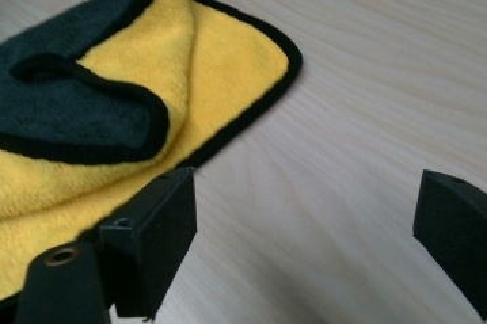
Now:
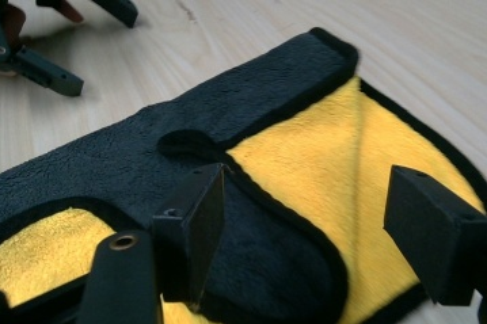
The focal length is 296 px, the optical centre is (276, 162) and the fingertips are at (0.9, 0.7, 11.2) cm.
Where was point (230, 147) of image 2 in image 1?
[79, 58]
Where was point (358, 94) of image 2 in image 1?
[191, 1]
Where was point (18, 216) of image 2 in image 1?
out of view
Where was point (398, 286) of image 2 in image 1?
[221, 123]
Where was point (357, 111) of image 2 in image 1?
[187, 11]
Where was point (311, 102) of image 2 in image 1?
[143, 7]
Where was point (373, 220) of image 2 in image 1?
[206, 87]
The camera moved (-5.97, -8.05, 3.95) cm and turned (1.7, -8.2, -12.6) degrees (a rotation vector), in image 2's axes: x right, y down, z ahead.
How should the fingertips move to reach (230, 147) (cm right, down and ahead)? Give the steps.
In image 1: (79, 58)
Lens distortion: small
Without the rotation = (79, 58) rotated by (-1.7, 8.2, 12.6) degrees = (160, 42)
Shift in y = 42 − 147 = -105 px
Pixels from centre = 42 − 162 = -120 px
Depth = (focal length × move down − pixels from centre × move ahead) / shift = (296 × (-8.05) − (-120) × 3.95) / (-105) = (-2382.8 − (-474)) / (-105) = -1908.8 / (-105) = 18.2 cm
Right of the camera = (x − centre x) × depth / focal length = (230 − 276) × 18.2 / 296 = -2.8 cm
Down from the camera = (y − centre y) × depth / focal length = (147 − 162) × 18.2 / 296 = -0.9 cm
From the fingertips = (right, down, depth) − fingertips = (-2.8, -0.9, 18.2) − (0.9, 0.7, 11.2) = (-3.7, -1.6, 7.0) cm
Is that point where the fingertips would close? no
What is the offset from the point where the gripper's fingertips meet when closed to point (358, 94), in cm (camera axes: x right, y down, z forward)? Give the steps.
In image 1: (191, 1)
Lens distortion: small
Without the rotation = (191, 1) rotated by (-1.7, 8.2, 12.6) degrees = (270, 6)
Shift in x = 270 − 358 = -88 px
Pixels from centre = 270 − 276 = -6 px
Depth = (focal length × move right − pixels from centre × move ahead) / shift = (296 × (-5.97) − (-6) × 3.95) / (-88) = (-1767.12 − (-23.7)) / (-88) = -1743.42 / (-88) = 19.8 cm
Right of the camera = (x − centre x) × depth / focal length = (358 − 276) × 19.8 / 296 = 5.5 cm
Down from the camera = (y − centre y) × depth / focal length = (94 − 162) × 19.8 / 296 = -4.5 cm
From the fingertips = (right, down, depth) − fingertips = (5.5, -4.5, 19.8) − (0.9, 0.7, 11.2) = (4.6, -5.2, 8.6) cm
Is that point where the fingertips would close? no
